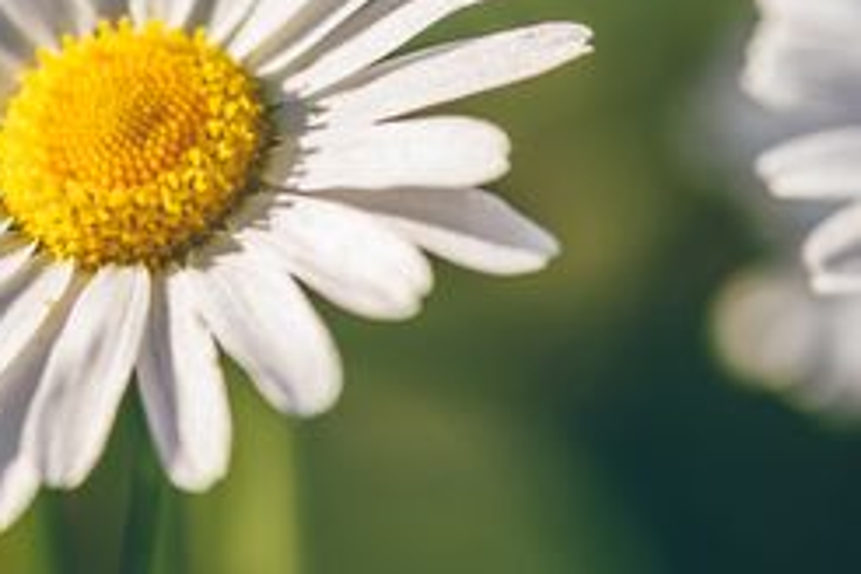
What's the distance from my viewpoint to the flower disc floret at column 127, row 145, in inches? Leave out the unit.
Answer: 7.0
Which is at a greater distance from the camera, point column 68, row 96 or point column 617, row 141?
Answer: point column 617, row 141
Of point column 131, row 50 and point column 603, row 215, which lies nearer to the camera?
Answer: point column 131, row 50
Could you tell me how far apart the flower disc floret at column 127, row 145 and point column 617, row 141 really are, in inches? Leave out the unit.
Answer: 3.4
